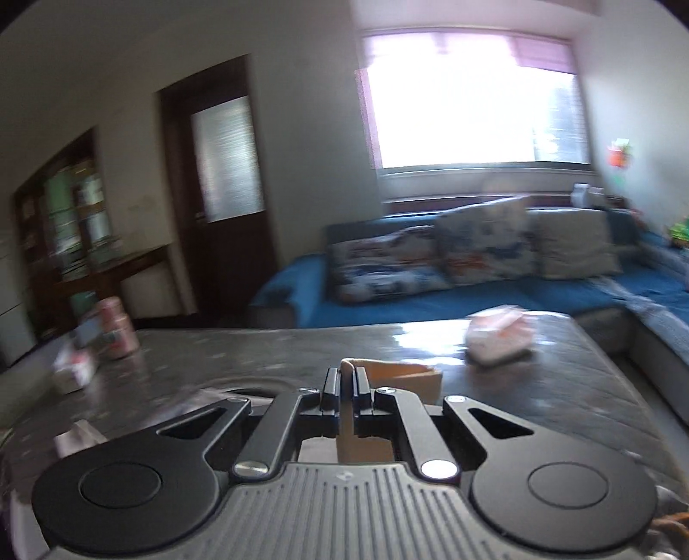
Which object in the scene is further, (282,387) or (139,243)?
(139,243)

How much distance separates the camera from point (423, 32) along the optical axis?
2009mm

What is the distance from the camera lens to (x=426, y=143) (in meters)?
2.446

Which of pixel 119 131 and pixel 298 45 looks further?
pixel 119 131

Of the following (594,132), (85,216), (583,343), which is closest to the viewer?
(583,343)

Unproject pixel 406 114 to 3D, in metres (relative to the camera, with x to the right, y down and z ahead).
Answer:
(0.517, -1.566, 2.369)

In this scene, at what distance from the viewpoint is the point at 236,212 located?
247.4cm

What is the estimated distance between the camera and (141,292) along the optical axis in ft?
7.659

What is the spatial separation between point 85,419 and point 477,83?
10.494 feet

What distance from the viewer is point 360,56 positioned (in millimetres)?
1709

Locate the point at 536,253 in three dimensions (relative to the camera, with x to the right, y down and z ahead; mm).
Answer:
(1175, -274, 1700)

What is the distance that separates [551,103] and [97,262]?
4.254 meters

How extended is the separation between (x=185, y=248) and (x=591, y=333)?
2828 mm

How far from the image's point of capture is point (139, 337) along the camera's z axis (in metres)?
0.788

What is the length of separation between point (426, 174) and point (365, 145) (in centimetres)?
73.2

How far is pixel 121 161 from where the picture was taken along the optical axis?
2.109m

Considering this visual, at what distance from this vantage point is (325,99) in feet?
6.003
